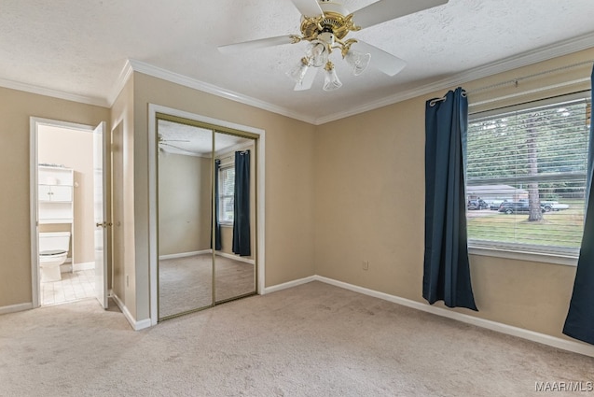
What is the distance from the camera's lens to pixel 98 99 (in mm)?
3500

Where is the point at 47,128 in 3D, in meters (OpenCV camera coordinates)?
(-4.18, -1.17, 4.60)

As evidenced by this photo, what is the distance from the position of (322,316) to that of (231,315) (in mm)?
967

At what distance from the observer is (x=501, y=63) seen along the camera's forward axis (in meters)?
2.55

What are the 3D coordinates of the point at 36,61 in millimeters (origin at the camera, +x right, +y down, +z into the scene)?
(-2392, -1260, 2529)

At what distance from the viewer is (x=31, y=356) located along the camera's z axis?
214 centimetres

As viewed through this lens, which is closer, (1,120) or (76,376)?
(76,376)

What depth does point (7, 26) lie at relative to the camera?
6.63 feet

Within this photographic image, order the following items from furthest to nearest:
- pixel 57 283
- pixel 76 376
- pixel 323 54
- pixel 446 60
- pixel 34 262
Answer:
pixel 57 283
pixel 34 262
pixel 446 60
pixel 76 376
pixel 323 54

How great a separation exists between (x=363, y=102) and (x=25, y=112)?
12.9 feet

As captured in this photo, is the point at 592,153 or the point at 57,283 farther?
the point at 57,283

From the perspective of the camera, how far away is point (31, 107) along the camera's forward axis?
3108 millimetres

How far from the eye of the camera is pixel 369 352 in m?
2.24

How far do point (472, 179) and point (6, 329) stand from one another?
4720 mm

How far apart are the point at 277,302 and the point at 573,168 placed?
123 inches

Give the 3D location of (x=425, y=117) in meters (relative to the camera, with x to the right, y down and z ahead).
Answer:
(1.42, -0.89, 3.04)

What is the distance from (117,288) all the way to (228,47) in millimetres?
3096

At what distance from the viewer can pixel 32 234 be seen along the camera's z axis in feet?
10.2

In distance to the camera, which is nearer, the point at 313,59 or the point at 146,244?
the point at 313,59

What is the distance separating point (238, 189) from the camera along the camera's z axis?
137 inches

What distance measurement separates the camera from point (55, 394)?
173 cm

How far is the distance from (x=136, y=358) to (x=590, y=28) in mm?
4271

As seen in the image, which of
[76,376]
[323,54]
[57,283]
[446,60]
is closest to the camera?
[323,54]
